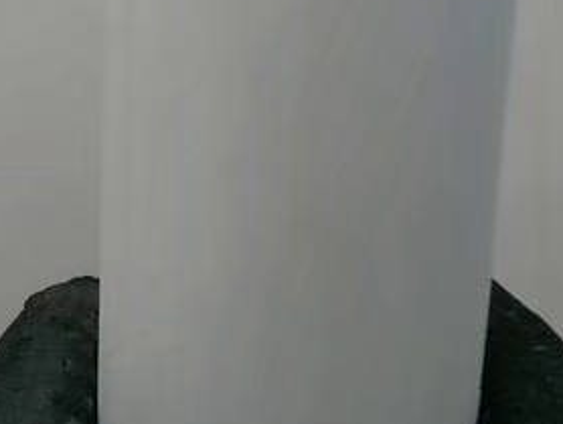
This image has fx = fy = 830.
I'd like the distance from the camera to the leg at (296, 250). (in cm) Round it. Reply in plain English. Around 6 cm.
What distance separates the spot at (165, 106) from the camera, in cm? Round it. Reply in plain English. Estimated at 6 cm.
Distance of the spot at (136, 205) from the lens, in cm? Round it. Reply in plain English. Depth: 6 cm.
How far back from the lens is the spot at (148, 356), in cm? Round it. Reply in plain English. Close to 6 cm.
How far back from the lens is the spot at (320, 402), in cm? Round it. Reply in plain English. I'd say 6 cm.
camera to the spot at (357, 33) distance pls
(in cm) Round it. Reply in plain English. Its depth is about 6 cm.
